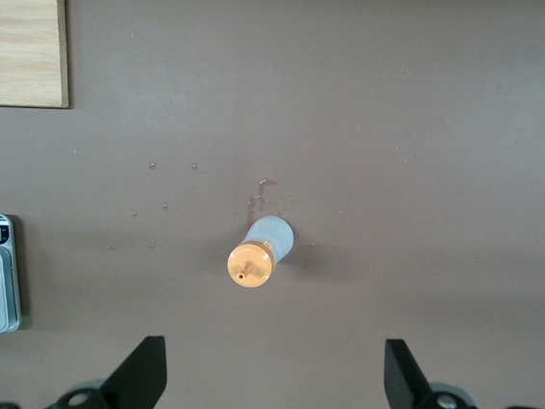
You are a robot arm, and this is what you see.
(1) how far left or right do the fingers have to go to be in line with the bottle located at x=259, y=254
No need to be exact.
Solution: 4 cm to the left, roughly.
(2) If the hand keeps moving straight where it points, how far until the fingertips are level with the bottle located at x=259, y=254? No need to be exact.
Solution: Approximately 27 cm.
